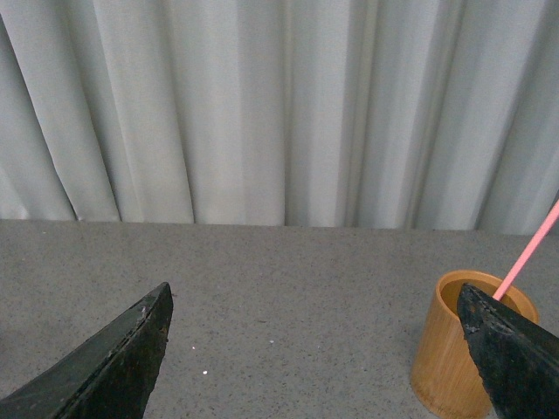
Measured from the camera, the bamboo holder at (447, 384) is 321 mm away.
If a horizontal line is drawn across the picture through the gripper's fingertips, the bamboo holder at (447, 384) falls below it.
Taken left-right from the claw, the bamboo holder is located 148 mm right.
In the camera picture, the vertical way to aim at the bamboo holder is down.
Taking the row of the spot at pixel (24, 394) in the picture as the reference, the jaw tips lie above it.
